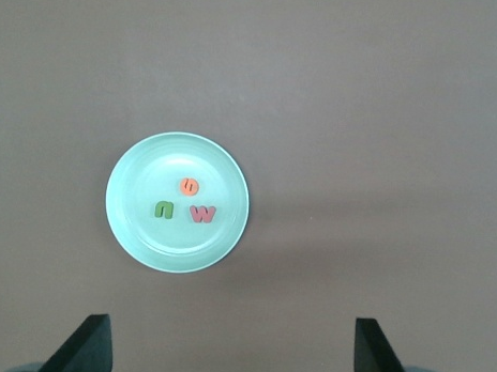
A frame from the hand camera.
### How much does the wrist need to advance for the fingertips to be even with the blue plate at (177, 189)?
Approximately 43.5 cm.

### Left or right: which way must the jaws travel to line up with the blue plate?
Left.

